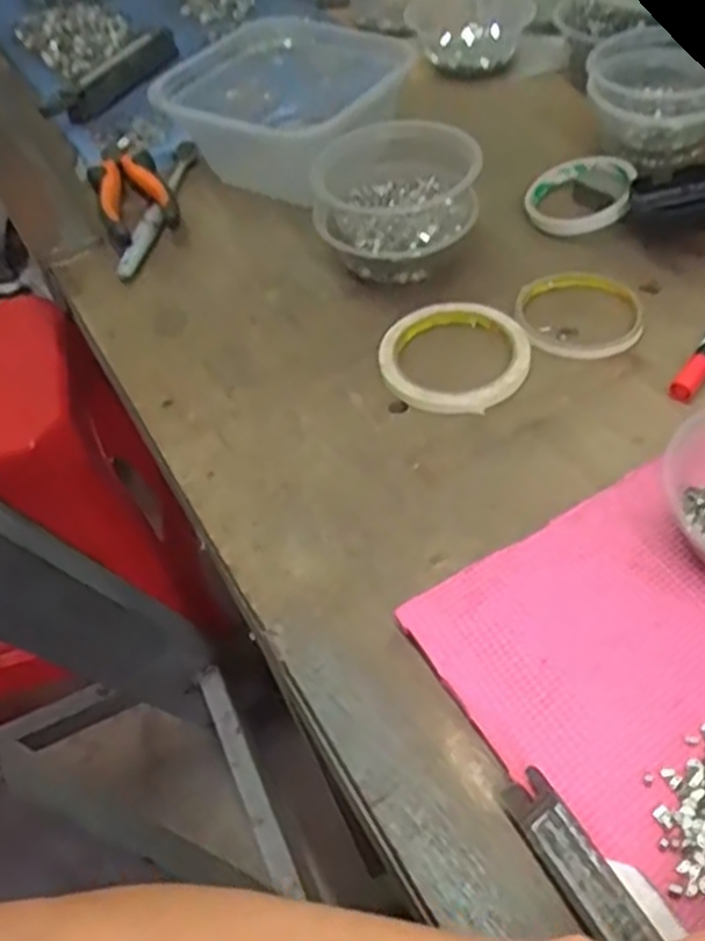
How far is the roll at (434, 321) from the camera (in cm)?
55.9
